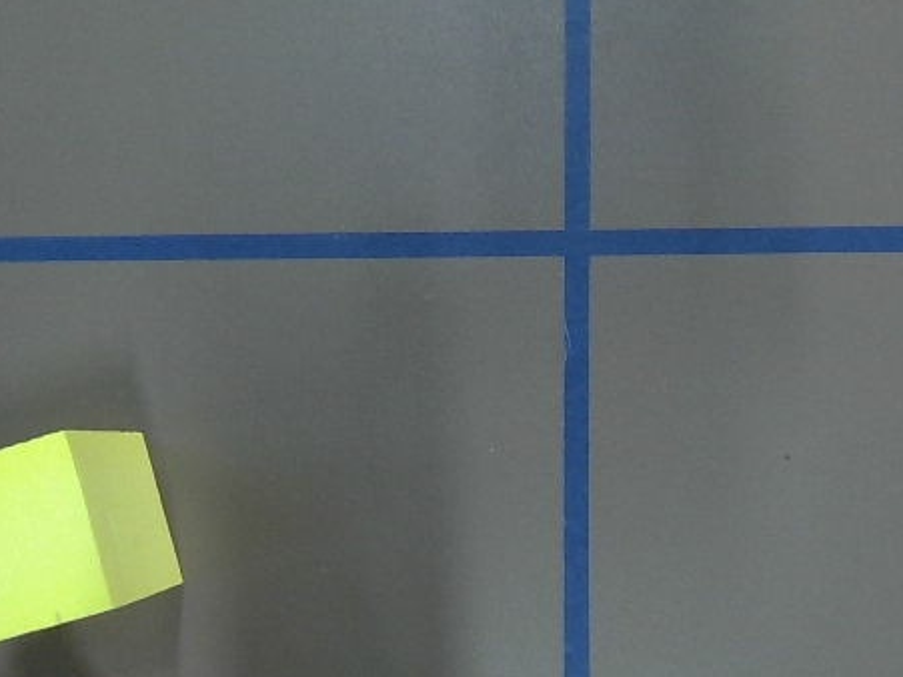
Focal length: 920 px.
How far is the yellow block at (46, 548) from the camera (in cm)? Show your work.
Physical span ≈ 6.3 cm
Endpoints: (16, 442), (67, 622)
Apparent span = √((67 − 16)² + (622 − 442)²) = 187 px
Depth = focal length × physical span / apparent span = 920 × 6.3 / 187 = 31.0 cm
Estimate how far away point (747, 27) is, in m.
0.358
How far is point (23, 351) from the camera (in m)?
0.373
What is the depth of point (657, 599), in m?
0.360
